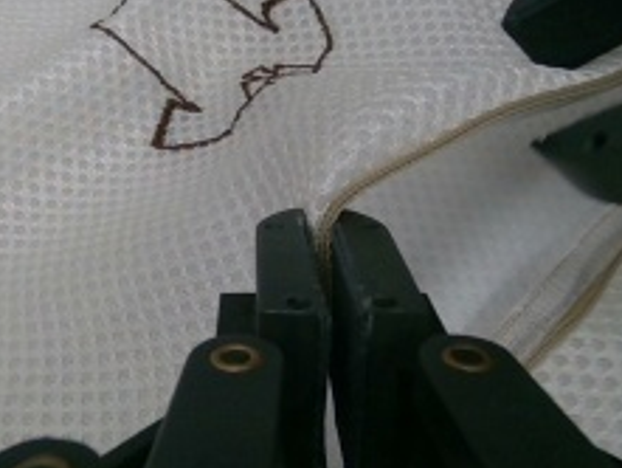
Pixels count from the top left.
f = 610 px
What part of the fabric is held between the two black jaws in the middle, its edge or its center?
Edge
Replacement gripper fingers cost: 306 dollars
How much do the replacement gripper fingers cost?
The replacement gripper fingers cost 306 dollars.
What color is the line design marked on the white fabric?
Brown
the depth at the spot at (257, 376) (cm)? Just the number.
6.9
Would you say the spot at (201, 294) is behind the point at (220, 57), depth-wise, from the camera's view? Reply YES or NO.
NO
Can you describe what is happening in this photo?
A black gripper is pinching the beige-trimmed edge of a white mesh fabric item. A dark brown outline is stitched on the fabric at the upper left, and parts of another black object with pointed ends show at the right.
